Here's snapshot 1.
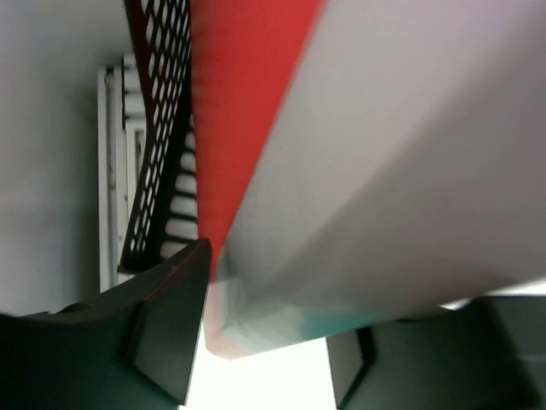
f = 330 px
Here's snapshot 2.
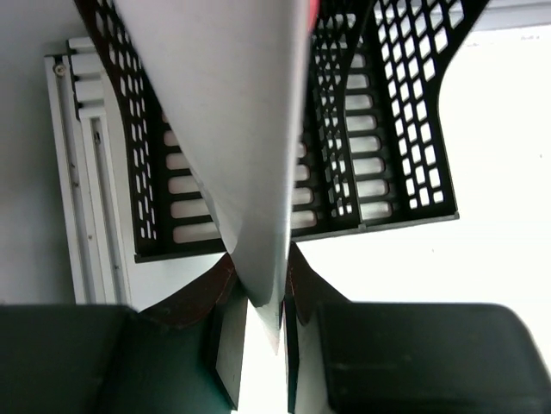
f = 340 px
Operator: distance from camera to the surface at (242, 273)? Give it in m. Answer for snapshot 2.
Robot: Its depth is about 0.102 m.
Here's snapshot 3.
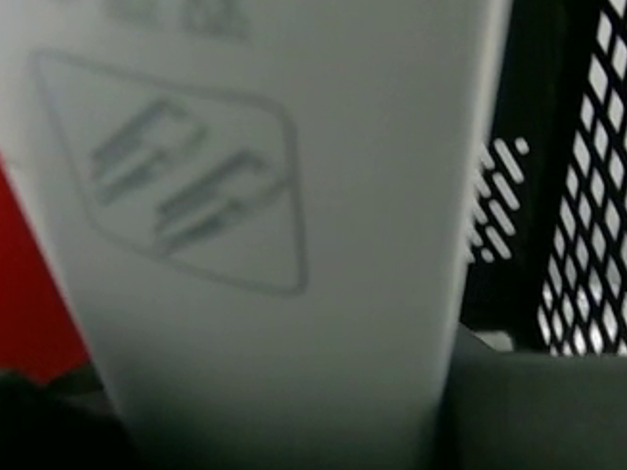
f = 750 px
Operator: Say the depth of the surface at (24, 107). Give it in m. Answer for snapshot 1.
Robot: Roughly 0.305 m.
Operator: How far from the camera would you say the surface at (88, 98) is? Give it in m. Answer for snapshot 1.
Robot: The surface at (88, 98) sits about 0.395 m away.
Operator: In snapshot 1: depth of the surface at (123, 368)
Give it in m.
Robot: 0.068 m or so.
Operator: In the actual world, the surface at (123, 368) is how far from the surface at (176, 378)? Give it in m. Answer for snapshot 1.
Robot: 0.039 m or so.
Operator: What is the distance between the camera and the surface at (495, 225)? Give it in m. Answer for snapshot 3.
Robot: Approximately 0.387 m.
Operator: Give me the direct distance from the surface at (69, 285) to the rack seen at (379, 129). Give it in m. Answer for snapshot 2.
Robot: Around 0.368 m.
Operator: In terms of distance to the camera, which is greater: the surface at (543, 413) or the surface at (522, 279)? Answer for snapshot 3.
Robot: I'd go with the surface at (522, 279).
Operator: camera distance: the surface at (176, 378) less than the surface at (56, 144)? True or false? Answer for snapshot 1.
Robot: true
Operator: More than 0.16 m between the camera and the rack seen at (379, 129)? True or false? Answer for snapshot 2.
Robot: true
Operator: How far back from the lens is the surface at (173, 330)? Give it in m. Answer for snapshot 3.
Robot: It's roughly 0.062 m from the lens.
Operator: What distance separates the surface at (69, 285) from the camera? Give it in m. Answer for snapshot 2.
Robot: Roughly 0.352 m from the viewpoint.
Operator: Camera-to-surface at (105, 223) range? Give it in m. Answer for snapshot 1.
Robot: The camera is 0.372 m from the surface at (105, 223).
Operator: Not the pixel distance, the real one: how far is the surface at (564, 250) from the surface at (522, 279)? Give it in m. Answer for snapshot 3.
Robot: I'd say 0.045 m.
